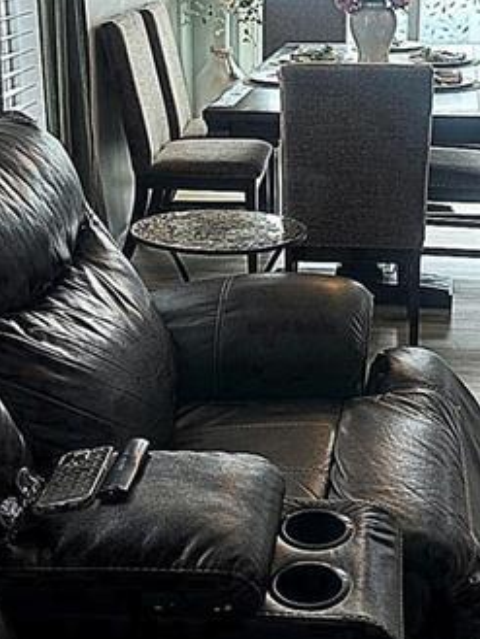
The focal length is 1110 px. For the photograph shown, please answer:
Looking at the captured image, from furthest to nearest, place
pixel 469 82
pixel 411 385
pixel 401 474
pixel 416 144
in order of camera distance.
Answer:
pixel 469 82 → pixel 416 144 → pixel 411 385 → pixel 401 474

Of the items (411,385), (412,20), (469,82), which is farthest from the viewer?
(412,20)

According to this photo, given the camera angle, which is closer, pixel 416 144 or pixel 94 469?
pixel 94 469

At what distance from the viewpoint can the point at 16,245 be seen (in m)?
1.98

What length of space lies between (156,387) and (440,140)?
1.98 metres

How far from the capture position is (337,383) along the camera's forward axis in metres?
2.33

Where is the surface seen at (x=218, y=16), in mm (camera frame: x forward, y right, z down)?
(5977, -124, -1666)

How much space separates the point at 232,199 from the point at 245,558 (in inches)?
138

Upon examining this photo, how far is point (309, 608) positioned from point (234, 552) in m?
0.12

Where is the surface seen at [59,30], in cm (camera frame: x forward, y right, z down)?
(341, -56, -90)

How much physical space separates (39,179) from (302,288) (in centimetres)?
62

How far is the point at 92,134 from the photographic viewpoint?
11.9 feet

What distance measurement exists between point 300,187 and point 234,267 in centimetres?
118

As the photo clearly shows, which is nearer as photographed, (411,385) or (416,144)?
(411,385)

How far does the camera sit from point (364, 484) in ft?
6.25

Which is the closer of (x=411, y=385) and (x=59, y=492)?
(x=59, y=492)

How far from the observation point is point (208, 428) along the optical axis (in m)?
2.23

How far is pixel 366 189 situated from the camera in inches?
138

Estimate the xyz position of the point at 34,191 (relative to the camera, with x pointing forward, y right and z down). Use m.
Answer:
(2.13, -0.39, -0.25)

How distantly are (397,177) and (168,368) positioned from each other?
4.74ft

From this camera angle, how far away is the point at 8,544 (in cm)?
154

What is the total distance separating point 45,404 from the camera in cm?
189

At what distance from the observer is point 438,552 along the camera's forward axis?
5.80 ft
